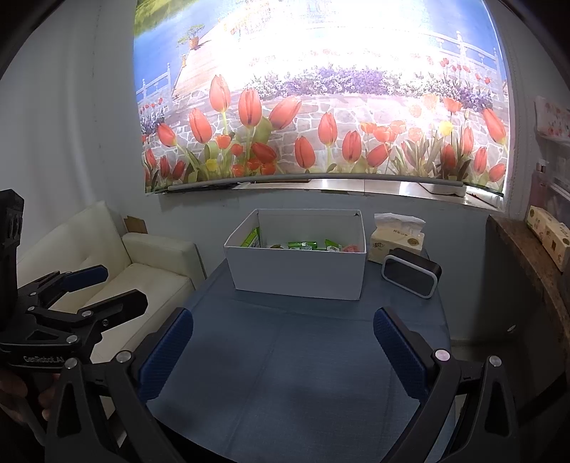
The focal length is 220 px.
**Is the tissue pack at pixel (395, 242) nearer to the camera than point (137, 171), or the other way round? Tell me briefly.**
The tissue pack at pixel (395, 242) sits closer.

**Distance from camera: which is greater, point (256, 372) or the box at pixel (299, 274)? Tell me briefly.**
I'd go with the box at pixel (299, 274).

**Is point (227, 430) nearer to the camera than the black speaker at pixel (412, 272), or the other way round? Tell me briefly.**
It's point (227, 430).

**How far is point (383, 117) from where the picture was taken? Tell me briefly.**
Approximately 49 centimeters.

